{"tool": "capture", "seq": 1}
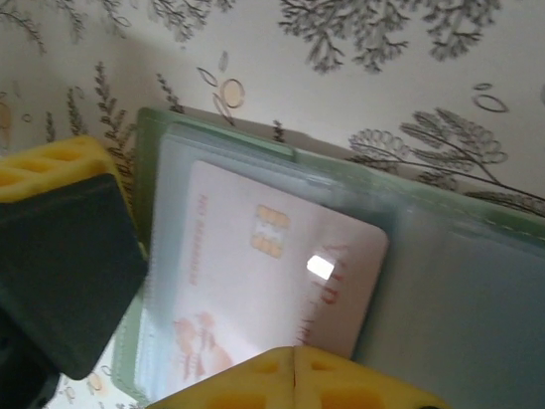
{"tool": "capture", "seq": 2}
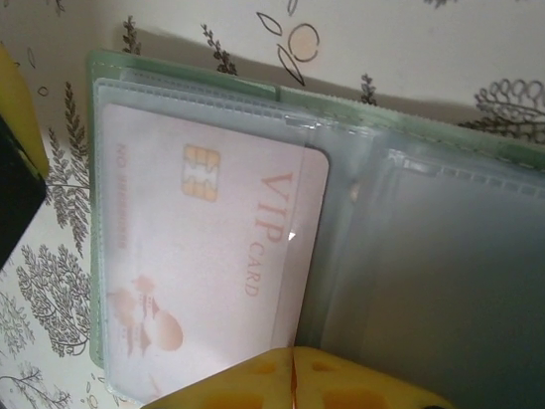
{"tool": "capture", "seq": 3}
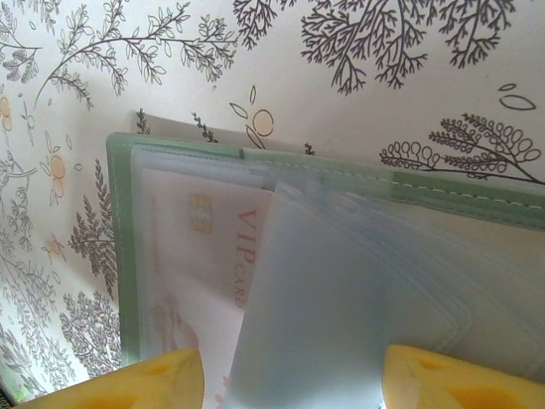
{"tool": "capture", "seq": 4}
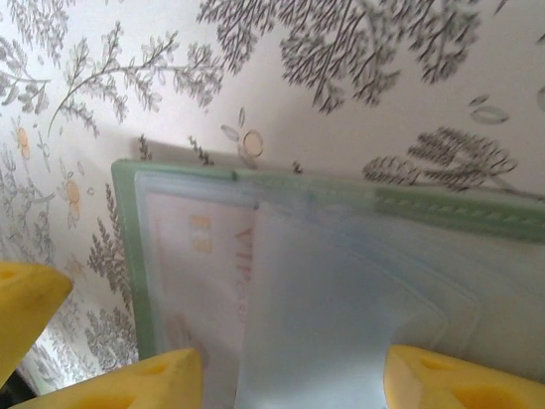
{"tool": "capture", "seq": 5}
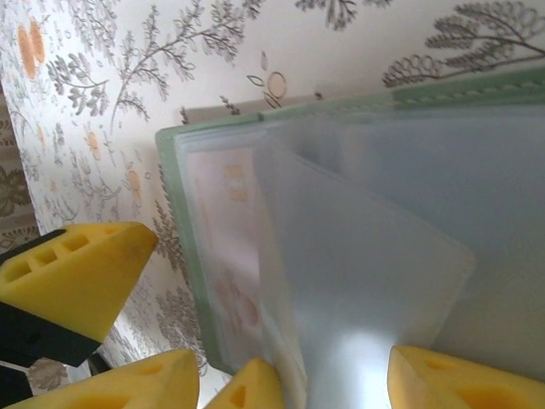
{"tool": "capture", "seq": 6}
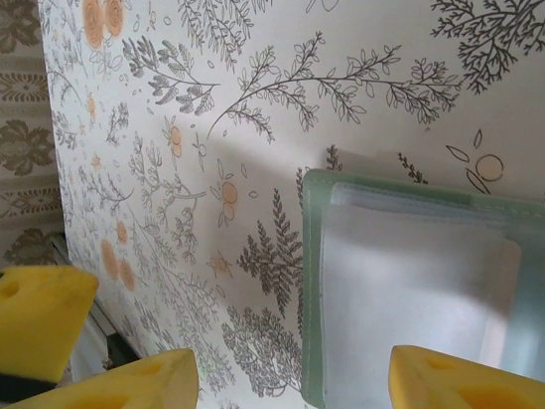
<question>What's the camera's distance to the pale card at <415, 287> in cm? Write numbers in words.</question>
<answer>eleven centimetres</answer>
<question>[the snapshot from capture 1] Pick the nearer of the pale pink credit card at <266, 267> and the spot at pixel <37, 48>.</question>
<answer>the pale pink credit card at <266, 267></answer>
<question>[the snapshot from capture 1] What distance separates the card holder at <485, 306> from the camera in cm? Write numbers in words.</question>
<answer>eight centimetres</answer>
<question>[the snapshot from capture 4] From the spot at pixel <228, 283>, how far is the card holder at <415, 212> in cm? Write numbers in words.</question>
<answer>six centimetres</answer>
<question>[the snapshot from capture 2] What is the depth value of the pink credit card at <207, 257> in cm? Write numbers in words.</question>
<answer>ten centimetres</answer>
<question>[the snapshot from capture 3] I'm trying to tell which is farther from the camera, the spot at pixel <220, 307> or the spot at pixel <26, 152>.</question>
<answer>the spot at pixel <26, 152></answer>
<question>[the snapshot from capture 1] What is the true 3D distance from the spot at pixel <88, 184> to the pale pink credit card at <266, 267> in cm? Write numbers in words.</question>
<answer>five centimetres</answer>
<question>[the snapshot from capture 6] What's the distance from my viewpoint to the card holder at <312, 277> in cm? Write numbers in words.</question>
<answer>fifteen centimetres</answer>
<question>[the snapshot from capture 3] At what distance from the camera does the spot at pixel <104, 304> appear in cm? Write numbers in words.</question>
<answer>eighteen centimetres</answer>
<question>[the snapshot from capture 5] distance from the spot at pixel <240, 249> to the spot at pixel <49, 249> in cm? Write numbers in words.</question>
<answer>nine centimetres</answer>
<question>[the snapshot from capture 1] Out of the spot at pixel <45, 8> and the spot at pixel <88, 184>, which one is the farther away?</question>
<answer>the spot at pixel <45, 8></answer>
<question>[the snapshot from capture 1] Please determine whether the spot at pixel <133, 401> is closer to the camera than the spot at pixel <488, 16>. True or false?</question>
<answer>false</answer>
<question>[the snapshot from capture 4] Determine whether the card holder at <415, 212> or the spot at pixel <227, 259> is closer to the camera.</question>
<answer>the card holder at <415, 212></answer>
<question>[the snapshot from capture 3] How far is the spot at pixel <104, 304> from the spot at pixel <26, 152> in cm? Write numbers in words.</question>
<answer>nine centimetres</answer>
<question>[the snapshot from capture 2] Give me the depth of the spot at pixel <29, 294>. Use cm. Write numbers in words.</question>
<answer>eighteen centimetres</answer>
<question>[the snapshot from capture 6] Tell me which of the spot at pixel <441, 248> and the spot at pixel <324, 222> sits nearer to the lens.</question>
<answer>the spot at pixel <441, 248></answer>
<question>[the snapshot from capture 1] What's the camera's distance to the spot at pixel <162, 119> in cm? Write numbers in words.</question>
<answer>twelve centimetres</answer>
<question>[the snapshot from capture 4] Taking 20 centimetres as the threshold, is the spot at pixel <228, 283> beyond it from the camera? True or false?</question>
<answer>false</answer>
